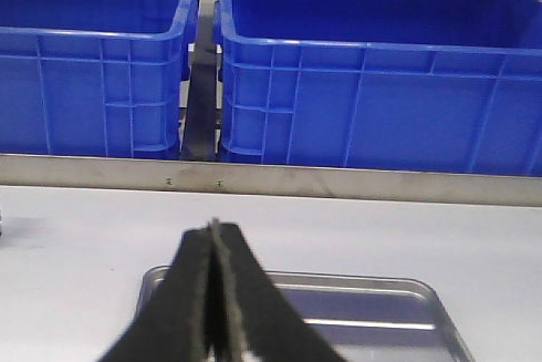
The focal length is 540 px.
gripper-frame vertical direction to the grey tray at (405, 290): Down.
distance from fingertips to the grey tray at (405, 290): 382 mm.
